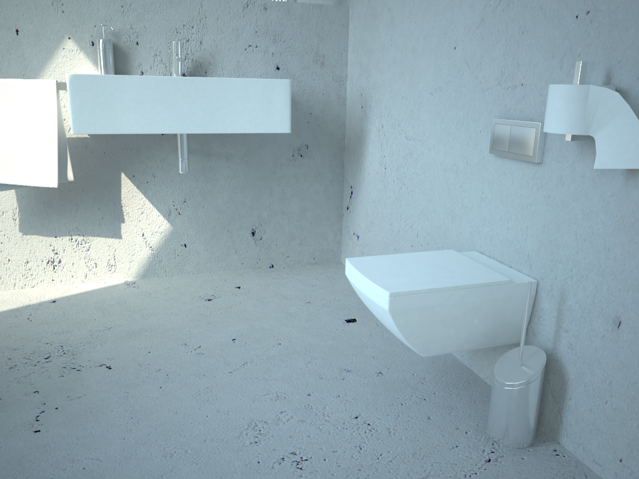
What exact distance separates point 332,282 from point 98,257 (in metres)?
1.05

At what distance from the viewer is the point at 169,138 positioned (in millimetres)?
2421

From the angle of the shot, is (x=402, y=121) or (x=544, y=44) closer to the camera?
(x=544, y=44)

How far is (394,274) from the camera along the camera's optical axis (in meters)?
1.45

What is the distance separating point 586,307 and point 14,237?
2.17 metres

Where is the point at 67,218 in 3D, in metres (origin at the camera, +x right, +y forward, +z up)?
(-1.08, 2.37, 0.09)

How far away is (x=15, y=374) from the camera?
169 cm

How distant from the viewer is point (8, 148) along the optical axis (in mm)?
2049

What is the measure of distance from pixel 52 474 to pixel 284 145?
1708 mm

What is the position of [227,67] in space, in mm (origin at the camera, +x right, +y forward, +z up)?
(-403, 2421, 755)

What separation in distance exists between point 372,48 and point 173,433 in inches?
66.7

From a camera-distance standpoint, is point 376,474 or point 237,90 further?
point 237,90

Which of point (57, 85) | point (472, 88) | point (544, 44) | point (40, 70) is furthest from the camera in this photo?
point (40, 70)

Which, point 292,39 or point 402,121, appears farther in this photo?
point 292,39

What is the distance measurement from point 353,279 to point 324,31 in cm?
147

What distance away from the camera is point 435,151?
190 centimetres

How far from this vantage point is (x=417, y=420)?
4.93 ft

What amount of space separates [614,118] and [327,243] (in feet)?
5.88

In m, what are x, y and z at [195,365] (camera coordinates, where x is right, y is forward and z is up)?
(-0.40, 1.77, -0.40)

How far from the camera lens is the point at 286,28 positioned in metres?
2.46

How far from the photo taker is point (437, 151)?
1887mm

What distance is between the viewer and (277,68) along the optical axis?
2492 mm

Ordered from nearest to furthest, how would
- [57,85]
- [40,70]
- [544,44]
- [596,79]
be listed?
[596,79] → [544,44] → [57,85] → [40,70]
